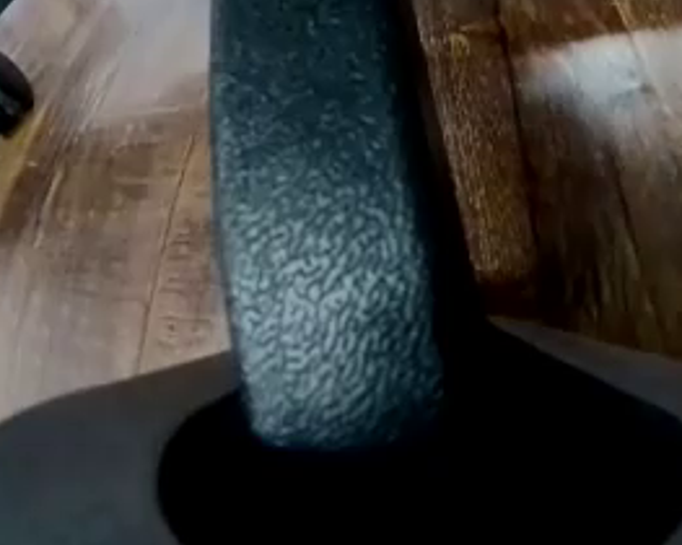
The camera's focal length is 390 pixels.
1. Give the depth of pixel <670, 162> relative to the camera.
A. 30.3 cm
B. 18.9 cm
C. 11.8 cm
C
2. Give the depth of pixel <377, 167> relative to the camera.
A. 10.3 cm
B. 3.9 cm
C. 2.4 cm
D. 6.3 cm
D
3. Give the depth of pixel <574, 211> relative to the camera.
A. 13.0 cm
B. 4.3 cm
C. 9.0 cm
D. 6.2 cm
A
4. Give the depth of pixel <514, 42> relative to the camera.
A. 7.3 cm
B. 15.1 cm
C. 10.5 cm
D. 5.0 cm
B
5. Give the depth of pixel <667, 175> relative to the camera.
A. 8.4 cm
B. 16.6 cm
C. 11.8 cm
C
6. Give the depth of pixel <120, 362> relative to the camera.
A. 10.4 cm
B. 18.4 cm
B
